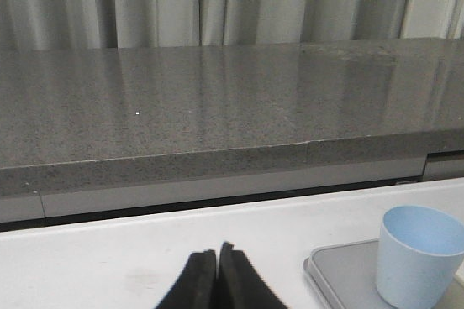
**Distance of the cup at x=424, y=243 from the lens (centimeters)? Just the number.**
40

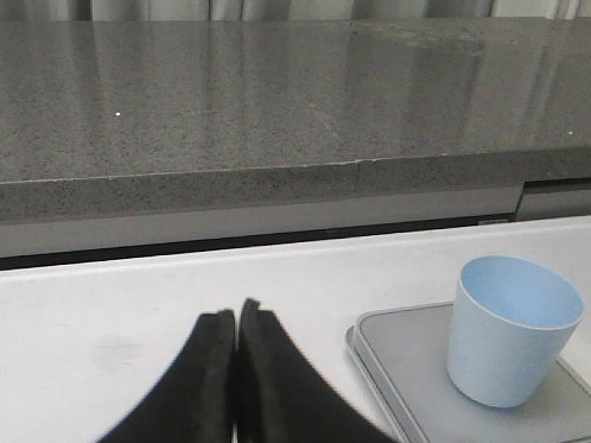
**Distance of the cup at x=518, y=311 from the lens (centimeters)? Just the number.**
40

